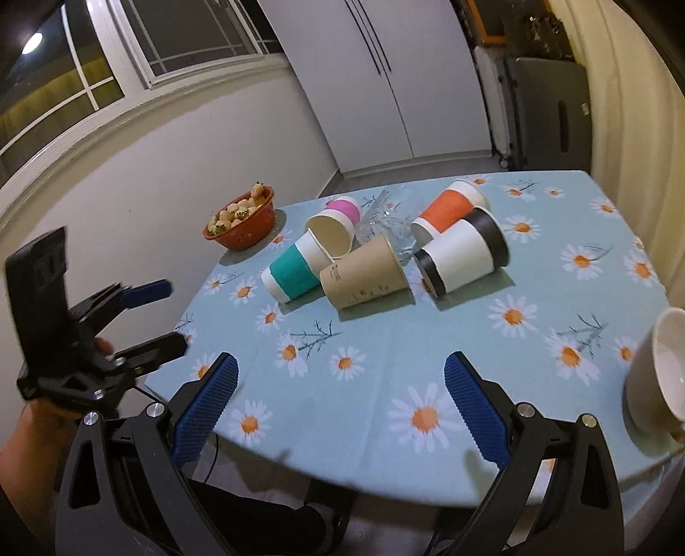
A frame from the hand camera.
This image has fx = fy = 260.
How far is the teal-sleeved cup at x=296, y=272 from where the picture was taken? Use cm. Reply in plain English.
Seen from the camera, the teal-sleeved cup at x=296, y=272 lies at a depth of 33 centimeters.
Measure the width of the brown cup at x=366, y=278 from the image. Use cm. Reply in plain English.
The real-world width of the brown cup at x=366, y=278 is close to 6 centimeters.
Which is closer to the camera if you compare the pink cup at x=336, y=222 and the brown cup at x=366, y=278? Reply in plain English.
Depth-wise, of the pink cup at x=336, y=222 and the brown cup at x=366, y=278, the nearer is the brown cup.
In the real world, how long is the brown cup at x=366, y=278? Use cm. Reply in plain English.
Taking its longest dimension, the brown cup at x=366, y=278 measures about 9 centimeters.
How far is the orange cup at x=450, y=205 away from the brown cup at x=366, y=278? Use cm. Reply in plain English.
The straight-line distance between the orange cup at x=450, y=205 and the brown cup at x=366, y=278 is 14 centimeters.
